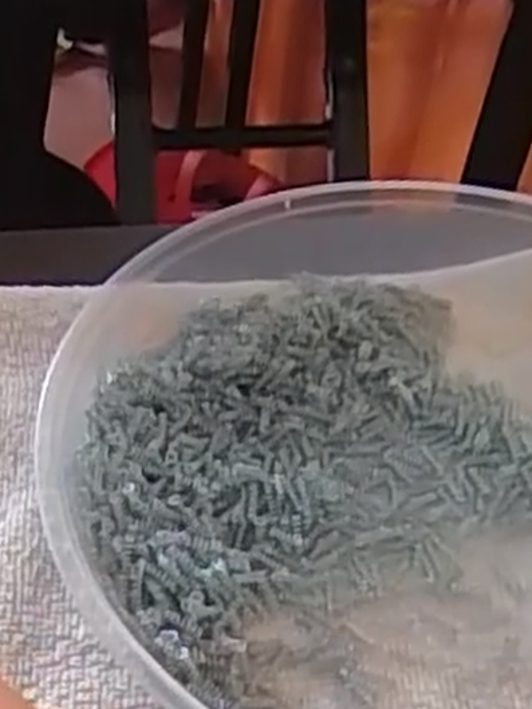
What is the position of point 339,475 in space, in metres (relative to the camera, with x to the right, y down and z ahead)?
(0.023, 0.038, 0.335)

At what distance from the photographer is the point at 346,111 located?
932 mm

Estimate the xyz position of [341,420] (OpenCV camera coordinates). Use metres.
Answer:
(0.024, 0.022, 0.351)

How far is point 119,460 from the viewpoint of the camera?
1.014 feet

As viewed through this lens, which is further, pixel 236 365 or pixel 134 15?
pixel 134 15

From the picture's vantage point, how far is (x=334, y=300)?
389mm

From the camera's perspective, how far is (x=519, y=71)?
785mm

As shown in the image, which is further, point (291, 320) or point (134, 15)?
point (134, 15)

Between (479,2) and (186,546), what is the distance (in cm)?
199.0

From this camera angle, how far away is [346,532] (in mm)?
318

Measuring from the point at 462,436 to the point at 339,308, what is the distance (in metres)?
0.065

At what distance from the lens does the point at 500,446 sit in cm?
34.8

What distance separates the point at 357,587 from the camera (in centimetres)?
30.8

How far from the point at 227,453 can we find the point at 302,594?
0.170ft

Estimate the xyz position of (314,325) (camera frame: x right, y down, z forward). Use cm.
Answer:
(1.6, -0.9, 37.4)

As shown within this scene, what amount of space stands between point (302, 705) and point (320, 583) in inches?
1.51

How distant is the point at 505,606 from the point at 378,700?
0.052 metres

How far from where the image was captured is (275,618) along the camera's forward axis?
0.297 m

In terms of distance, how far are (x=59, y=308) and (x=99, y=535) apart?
0.380 feet

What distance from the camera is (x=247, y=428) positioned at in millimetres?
342
